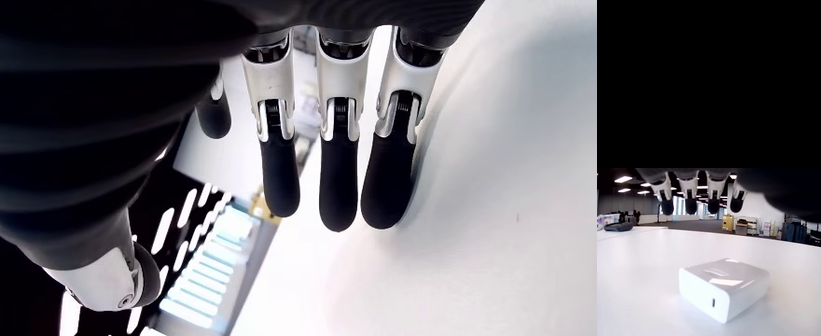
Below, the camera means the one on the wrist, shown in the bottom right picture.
Which of the surface at (601, 228) and the surface at (614, 230) is at the front, depth-wise? Answer in JSON.
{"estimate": "surface at (614, 230)"}
how far is it the surface at (601, 228) to the surface at (614, 230)
Give it in centimeters. Answer in JSON.
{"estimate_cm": 21.8}
